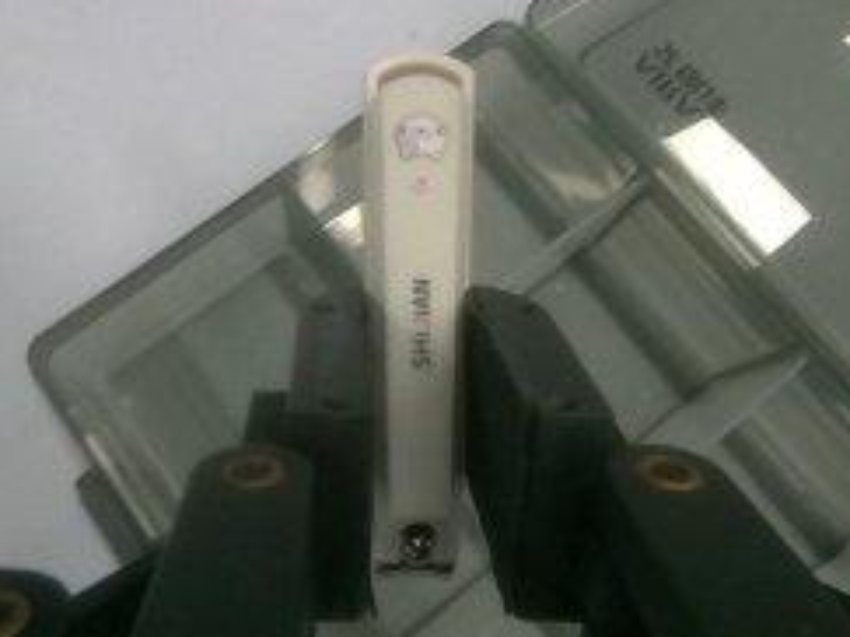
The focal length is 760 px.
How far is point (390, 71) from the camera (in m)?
0.09
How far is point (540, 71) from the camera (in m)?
0.19
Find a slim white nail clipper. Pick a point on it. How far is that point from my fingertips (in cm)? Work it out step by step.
Where the fingertips would meet: pixel (405, 341), depth ≈ 11.2 cm
Slim white nail clipper: pixel (421, 85), depth ≈ 8.8 cm
Forward = object depth − fingertip depth = 8.8 − 11.2 = -2.4 cm
Right of the fingertips ≈ 0.0 cm
Down from the fingertips ≈ -3.1 cm
Total distance = √(forward² + right² + down²) = √((-2.4)² + 0.0² + (-3.1)²) = 3.9 cm
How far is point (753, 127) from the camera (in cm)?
20.7
